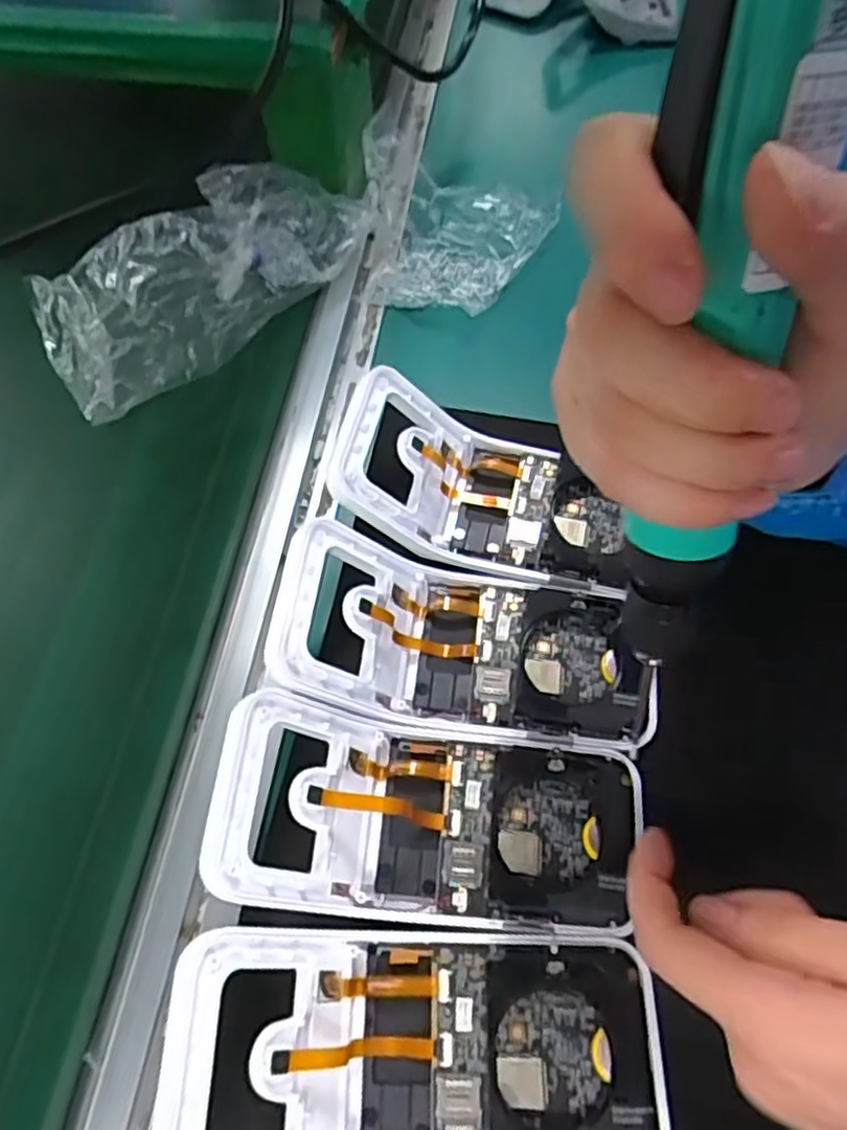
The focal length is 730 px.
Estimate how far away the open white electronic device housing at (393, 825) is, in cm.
29.6
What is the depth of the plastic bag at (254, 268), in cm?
46.3
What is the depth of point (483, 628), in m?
0.310
